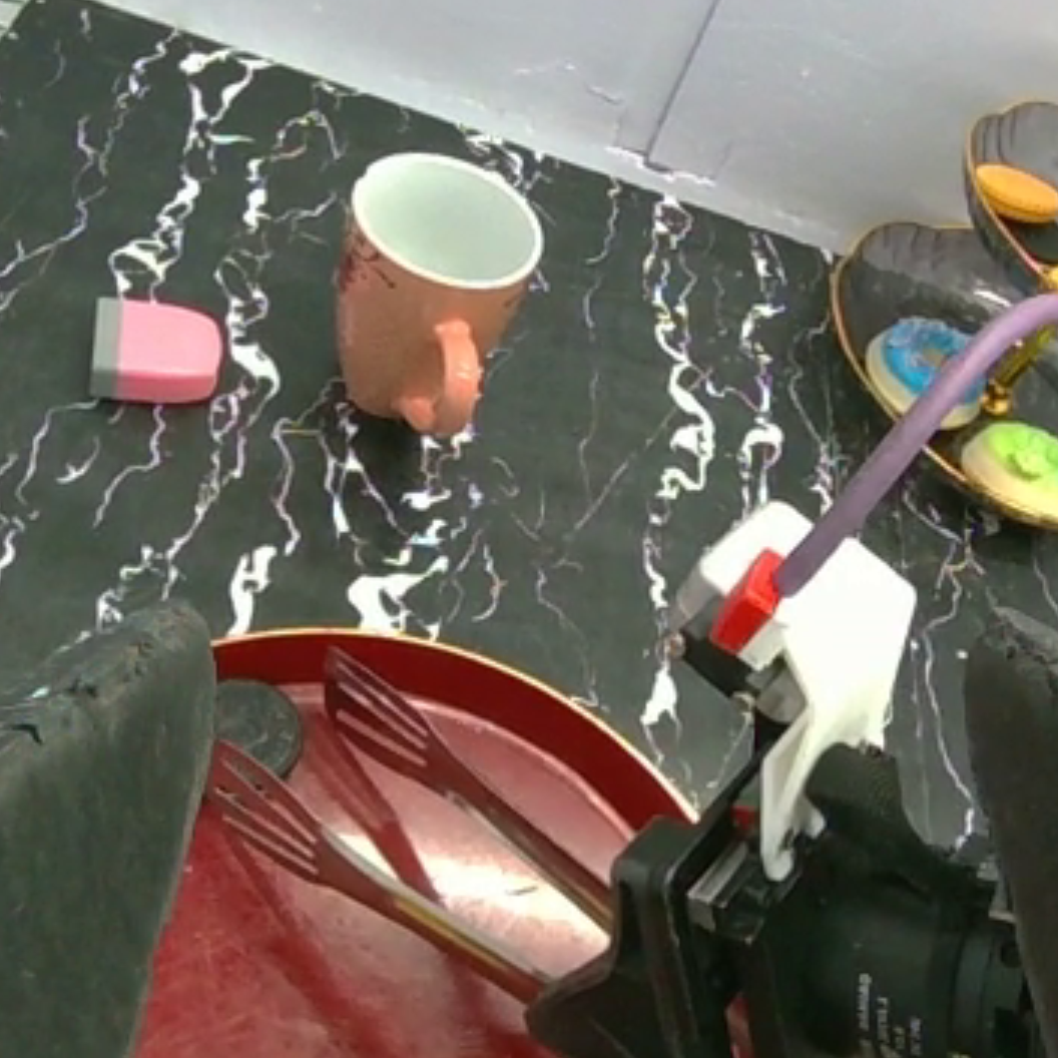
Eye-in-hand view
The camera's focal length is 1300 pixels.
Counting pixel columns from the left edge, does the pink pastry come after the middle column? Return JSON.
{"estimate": "no"}
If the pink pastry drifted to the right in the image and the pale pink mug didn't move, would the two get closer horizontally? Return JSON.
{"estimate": "yes"}
